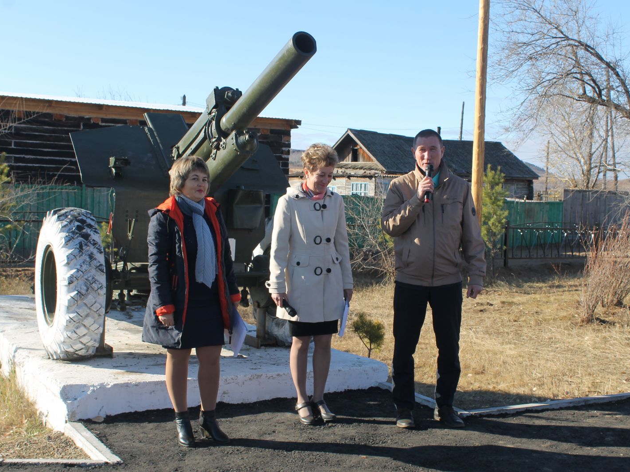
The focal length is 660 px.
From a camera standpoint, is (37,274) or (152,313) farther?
(37,274)

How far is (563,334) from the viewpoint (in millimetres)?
9135

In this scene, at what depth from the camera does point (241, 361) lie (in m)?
4.90

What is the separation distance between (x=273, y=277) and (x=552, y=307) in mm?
8896

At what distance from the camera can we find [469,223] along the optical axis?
404 centimetres

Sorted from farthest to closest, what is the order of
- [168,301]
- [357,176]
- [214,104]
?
[357,176], [214,104], [168,301]

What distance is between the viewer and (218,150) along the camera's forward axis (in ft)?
16.4

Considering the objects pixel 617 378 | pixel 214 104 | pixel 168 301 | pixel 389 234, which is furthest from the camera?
pixel 617 378

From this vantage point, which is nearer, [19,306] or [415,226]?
[415,226]

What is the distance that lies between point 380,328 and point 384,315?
424 cm

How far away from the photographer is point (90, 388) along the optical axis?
395cm

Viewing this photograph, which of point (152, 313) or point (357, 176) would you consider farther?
point (357, 176)

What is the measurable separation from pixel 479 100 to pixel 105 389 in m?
9.29

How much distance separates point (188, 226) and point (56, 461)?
134cm

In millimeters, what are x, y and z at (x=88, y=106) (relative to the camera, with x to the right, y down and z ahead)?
(-5317, -3051, 15655)

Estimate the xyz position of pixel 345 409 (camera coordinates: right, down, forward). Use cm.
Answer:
(20, 114, 434)

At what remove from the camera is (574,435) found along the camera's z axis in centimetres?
384

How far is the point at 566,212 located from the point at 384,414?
21468 mm

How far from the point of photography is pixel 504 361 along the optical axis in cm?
719

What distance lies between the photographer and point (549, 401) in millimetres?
4667

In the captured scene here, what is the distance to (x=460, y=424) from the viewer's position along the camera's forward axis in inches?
156

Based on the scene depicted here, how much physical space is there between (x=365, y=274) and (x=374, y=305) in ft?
11.9

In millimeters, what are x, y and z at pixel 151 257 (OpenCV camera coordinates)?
(-846, 112, 3442)
